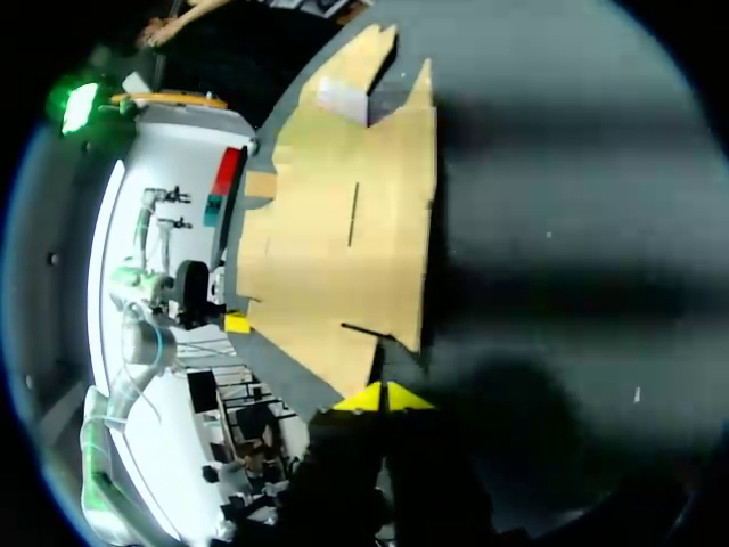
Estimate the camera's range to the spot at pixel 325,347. 16 centimeters
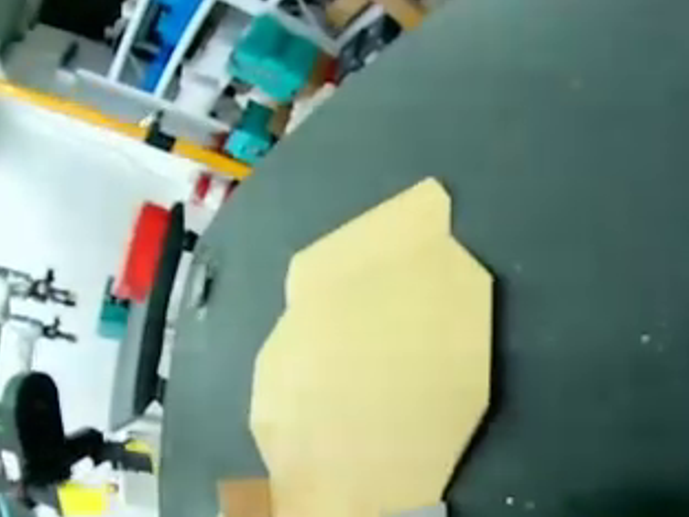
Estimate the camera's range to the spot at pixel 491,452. 18 centimeters
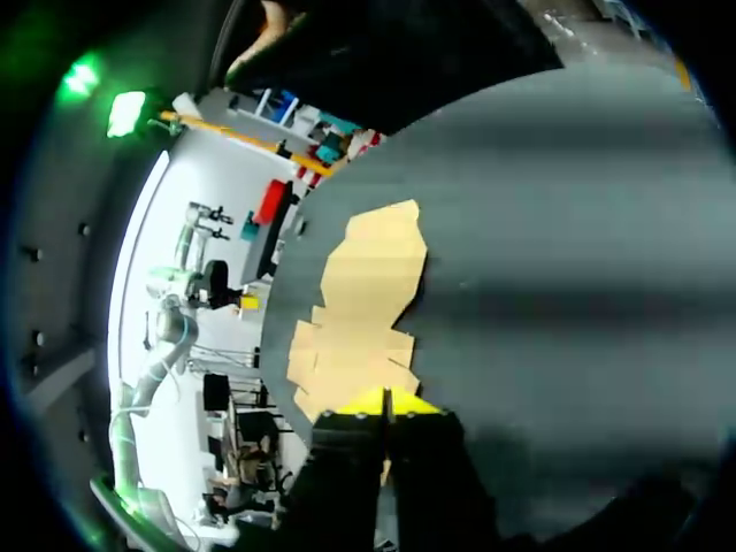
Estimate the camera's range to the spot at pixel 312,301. 52 centimeters
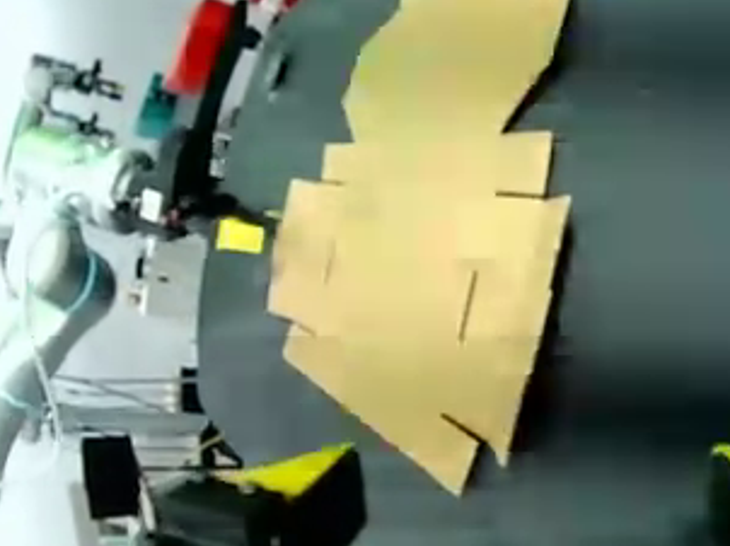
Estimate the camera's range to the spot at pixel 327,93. 56 centimeters
